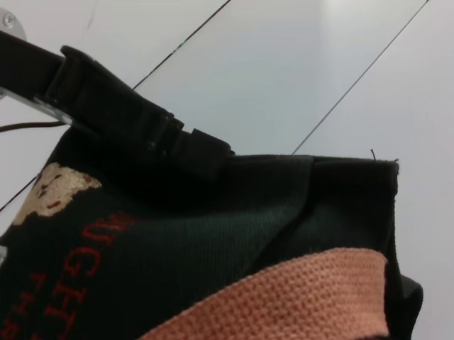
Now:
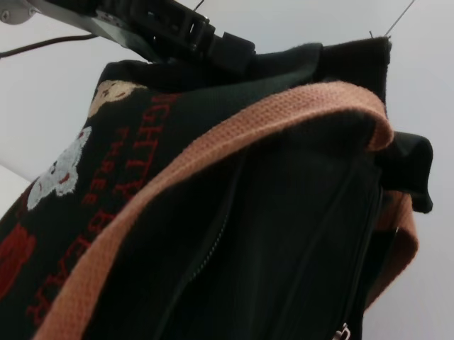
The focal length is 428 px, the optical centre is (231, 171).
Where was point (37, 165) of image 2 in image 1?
out of view
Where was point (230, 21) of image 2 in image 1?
[188, 87]
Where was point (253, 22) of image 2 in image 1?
[210, 89]
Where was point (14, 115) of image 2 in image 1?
out of view
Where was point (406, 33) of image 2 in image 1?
[352, 112]
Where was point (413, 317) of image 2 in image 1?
out of view
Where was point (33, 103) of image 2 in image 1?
out of view
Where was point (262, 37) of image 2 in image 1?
[217, 104]
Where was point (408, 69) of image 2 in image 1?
[354, 145]
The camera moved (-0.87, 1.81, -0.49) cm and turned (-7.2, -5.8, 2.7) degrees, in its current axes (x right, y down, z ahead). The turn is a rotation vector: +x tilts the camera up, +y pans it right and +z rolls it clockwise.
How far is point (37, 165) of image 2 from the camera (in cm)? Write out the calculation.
Same point in image 1: out of view, so can't triangulate
Depth by eye ≈ 82.5 cm
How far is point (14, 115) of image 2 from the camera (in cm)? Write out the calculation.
Same point in image 1: out of view, so can't triangulate
Depth by eye ≈ 76.1 cm
